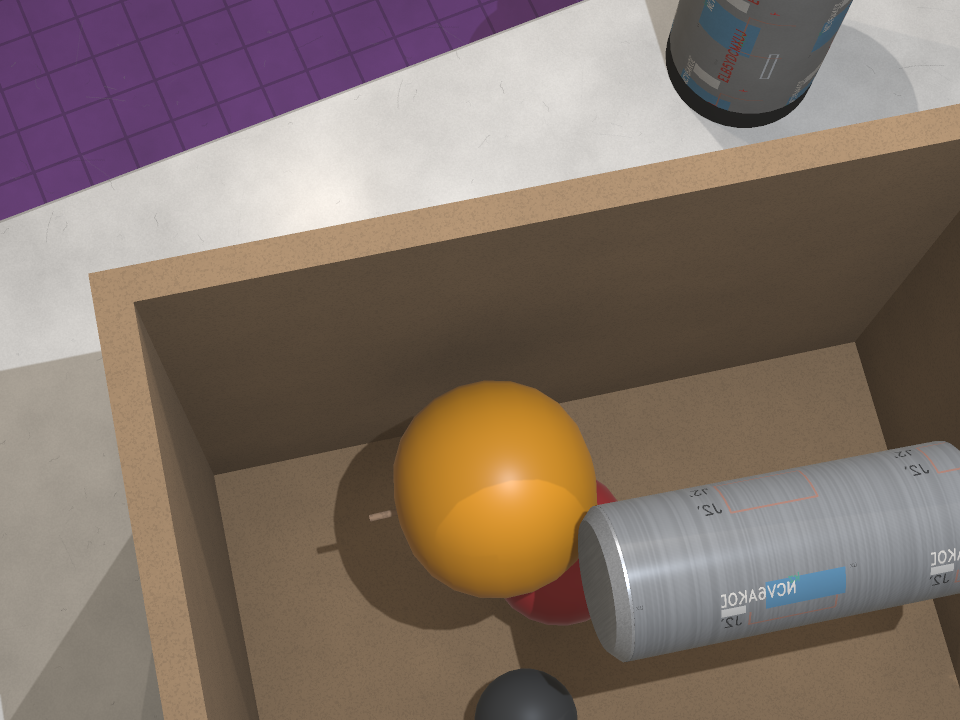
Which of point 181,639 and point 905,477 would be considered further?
point 905,477

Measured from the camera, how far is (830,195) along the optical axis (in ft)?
1.81

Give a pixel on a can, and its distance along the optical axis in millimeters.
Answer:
(772, 550), 564 millimeters

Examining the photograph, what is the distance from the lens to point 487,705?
65.7 centimetres

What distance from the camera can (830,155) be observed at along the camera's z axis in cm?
52.7

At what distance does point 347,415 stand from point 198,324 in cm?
14.4

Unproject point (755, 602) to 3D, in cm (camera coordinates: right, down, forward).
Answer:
(9.0, 7.9, 56.5)

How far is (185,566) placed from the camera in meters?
0.50

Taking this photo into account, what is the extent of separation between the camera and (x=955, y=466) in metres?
0.58

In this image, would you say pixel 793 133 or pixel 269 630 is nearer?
pixel 269 630

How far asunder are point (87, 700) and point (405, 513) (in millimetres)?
176

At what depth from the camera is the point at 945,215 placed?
60.0cm

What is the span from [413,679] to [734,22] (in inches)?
11.50

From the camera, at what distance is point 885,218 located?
0.59m

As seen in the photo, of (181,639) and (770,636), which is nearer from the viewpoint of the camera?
(181,639)

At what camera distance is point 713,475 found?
72.0 centimetres

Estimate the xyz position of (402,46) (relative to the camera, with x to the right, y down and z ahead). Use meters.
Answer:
(-0.065, -0.264, 1.453)

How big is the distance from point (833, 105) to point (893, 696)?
263 millimetres
